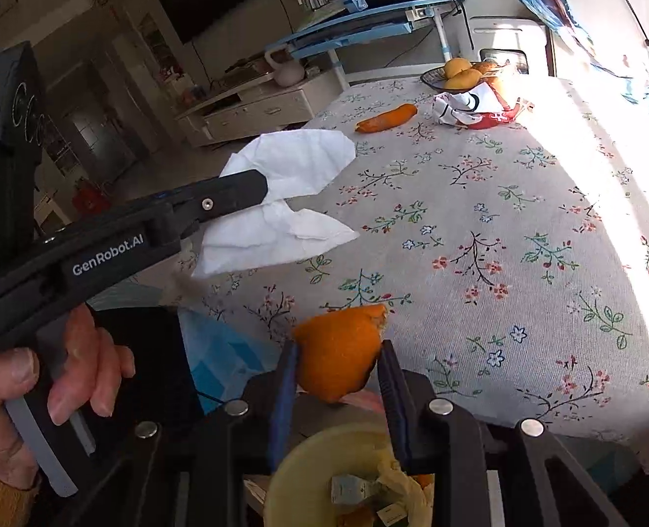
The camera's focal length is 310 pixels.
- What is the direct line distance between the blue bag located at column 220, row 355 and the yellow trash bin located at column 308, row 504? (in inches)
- 9.2 inches
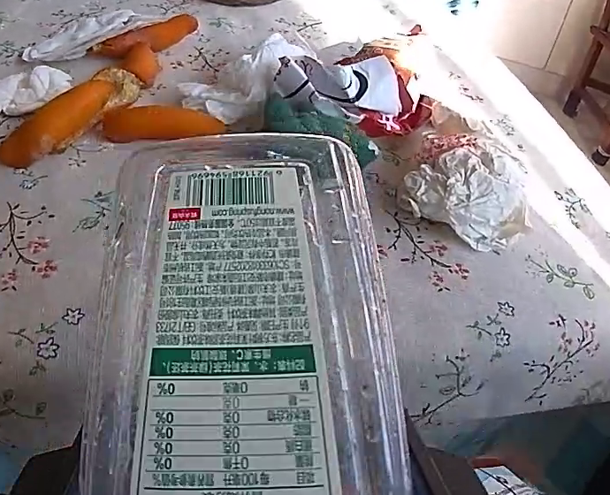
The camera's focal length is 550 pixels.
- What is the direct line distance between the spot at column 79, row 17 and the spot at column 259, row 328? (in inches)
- 16.7 inches
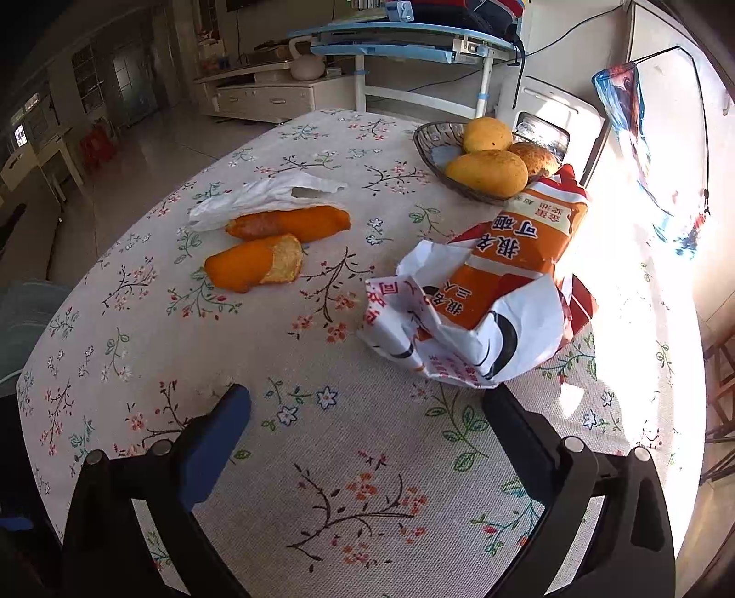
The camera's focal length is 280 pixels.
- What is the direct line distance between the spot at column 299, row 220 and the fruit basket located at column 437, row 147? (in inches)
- 6.1 inches
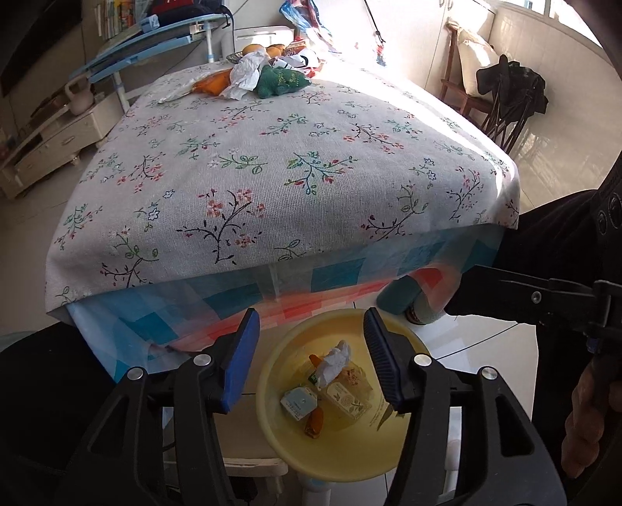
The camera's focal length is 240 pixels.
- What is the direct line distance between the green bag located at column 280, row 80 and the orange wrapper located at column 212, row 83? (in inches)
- 3.7 inches
